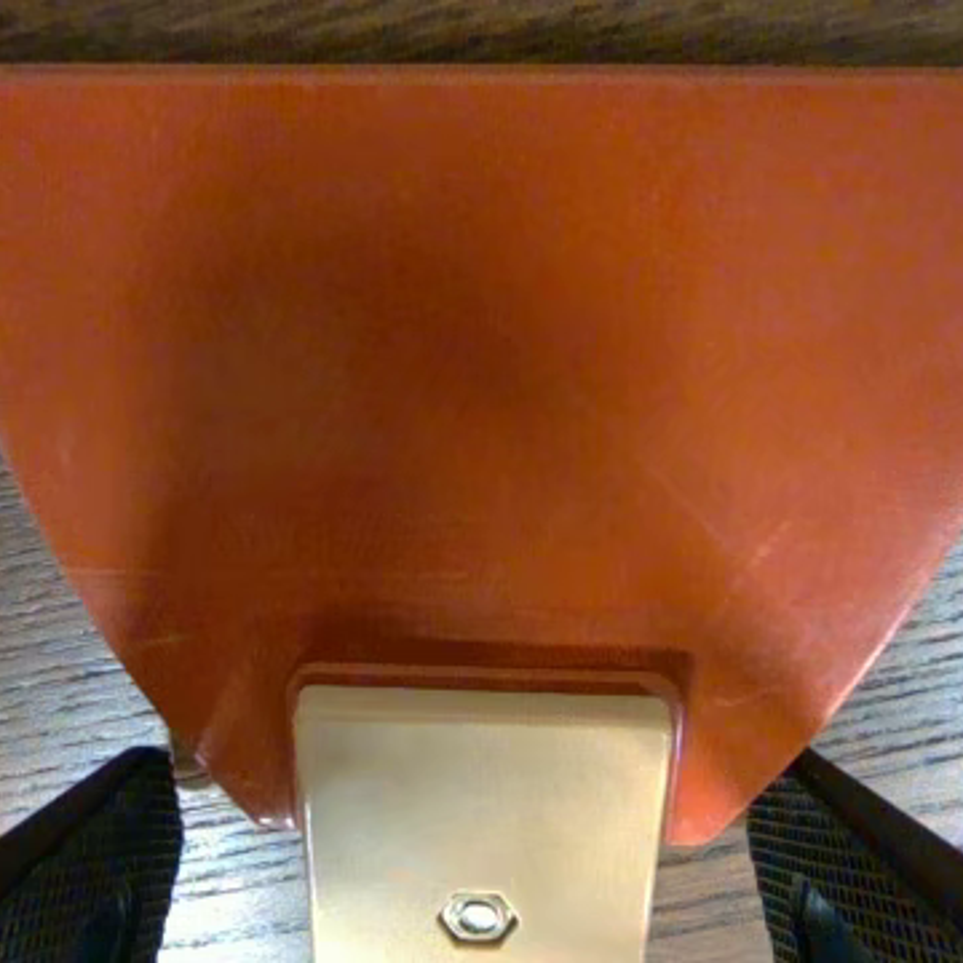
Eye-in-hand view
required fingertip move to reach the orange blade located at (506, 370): right: 0.004 metres, up: 0.049 metres and back: 0.001 metres
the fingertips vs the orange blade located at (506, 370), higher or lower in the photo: lower
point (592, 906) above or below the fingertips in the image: below
